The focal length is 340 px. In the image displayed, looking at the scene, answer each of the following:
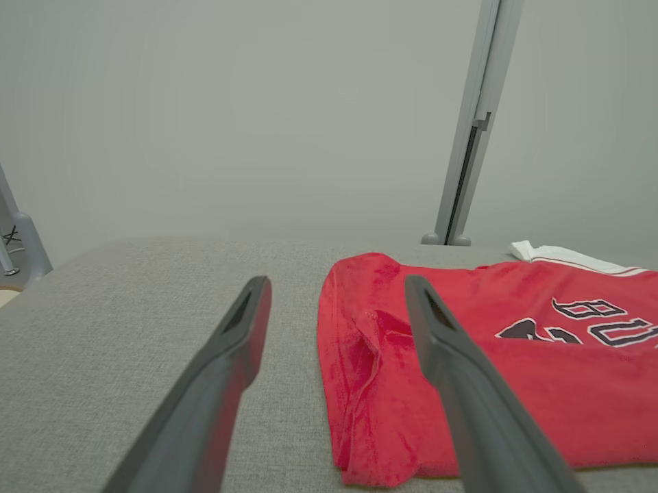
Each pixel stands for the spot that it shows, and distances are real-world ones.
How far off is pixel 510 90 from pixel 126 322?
713 millimetres

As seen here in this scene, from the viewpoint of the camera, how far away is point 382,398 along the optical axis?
19.3 centimetres

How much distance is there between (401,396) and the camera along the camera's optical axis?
19.4 cm

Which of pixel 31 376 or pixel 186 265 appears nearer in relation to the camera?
pixel 31 376

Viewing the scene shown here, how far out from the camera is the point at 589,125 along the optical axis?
0.63 m

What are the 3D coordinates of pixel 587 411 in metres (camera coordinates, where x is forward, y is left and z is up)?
(0.183, -0.155, -0.099)

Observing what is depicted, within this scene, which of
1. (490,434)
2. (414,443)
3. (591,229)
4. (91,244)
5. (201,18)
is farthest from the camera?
(91,244)

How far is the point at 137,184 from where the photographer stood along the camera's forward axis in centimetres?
72.3

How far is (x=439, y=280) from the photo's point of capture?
1.031 feet

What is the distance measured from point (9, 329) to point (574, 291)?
515 mm

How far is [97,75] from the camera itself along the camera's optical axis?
0.63 meters

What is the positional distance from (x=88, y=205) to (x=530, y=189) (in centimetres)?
96.3

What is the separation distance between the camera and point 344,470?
0.17 metres

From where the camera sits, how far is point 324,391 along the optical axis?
217 mm

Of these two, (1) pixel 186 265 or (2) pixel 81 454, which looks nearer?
(2) pixel 81 454

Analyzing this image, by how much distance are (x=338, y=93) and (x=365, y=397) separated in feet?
1.91

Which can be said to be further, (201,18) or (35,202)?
(35,202)

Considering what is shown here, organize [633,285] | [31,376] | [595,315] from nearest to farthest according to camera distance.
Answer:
1. [31,376]
2. [595,315]
3. [633,285]

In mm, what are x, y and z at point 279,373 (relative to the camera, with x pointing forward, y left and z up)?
(230, 35, -89)

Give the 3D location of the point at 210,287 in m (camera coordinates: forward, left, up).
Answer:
(0.327, 0.115, -0.041)

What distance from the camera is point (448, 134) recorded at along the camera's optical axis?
0.66 meters

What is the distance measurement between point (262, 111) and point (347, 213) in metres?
0.26

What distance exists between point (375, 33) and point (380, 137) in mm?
177
